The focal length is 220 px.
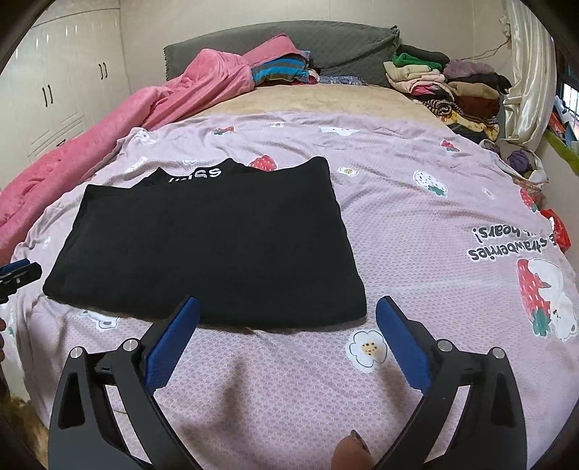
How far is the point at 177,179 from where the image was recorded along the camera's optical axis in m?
0.319

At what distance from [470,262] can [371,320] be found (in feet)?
0.488

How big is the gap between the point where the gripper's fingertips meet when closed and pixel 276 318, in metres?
0.044

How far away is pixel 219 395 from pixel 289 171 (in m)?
0.266

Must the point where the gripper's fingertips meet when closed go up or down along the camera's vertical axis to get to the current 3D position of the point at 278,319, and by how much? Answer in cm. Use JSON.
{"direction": "down", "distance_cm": 2.7}

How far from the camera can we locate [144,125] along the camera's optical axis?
26.45 inches

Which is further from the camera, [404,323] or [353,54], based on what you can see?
[353,54]

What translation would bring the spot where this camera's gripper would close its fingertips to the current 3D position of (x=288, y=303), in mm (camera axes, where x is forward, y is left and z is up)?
(44, 0, -16)

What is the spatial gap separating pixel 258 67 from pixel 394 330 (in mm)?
1693

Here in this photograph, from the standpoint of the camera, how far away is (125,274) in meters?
0.182

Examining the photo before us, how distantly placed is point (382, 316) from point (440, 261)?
0.143 metres

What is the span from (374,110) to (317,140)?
0.507m

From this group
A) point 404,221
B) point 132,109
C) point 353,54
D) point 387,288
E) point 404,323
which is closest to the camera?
point 404,323

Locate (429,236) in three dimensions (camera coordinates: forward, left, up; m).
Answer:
(0.222, -0.166, 0.001)

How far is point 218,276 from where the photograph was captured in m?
0.187

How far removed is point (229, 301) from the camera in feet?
0.565

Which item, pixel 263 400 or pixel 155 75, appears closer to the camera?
pixel 263 400

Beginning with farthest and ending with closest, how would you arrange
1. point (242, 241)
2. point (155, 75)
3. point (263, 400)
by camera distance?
point (155, 75), point (242, 241), point (263, 400)

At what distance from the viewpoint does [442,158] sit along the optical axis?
0.375m

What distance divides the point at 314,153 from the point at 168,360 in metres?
0.374

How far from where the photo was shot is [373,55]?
1.275 m

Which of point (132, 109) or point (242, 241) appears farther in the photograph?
point (132, 109)

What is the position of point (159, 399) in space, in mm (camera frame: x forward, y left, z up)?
(113, 97, -122)

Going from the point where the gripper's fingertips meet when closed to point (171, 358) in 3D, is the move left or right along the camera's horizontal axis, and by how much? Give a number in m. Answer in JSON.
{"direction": "left", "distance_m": 0.050}

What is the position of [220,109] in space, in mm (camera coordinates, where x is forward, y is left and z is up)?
(844, 300, 572)

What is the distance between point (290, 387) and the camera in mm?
127

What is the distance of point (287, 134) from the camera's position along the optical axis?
451 millimetres
